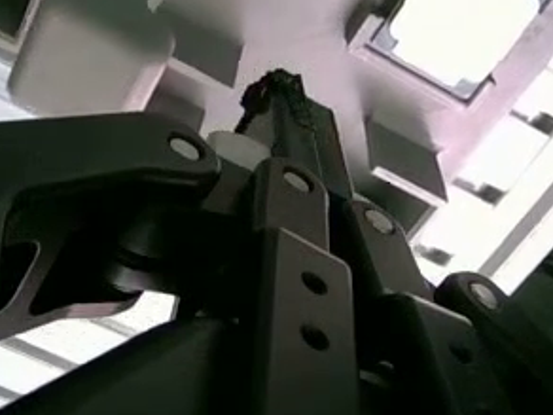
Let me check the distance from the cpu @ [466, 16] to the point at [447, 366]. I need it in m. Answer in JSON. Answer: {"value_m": 0.206}
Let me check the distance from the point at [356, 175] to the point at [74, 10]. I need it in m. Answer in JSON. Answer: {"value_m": 0.196}
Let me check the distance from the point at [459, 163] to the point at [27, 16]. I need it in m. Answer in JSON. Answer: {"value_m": 0.186}
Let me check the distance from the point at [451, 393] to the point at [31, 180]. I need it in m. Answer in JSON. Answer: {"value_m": 0.056}
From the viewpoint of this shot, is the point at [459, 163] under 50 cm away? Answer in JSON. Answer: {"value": true}
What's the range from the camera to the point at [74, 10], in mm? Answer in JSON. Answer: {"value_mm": 151}
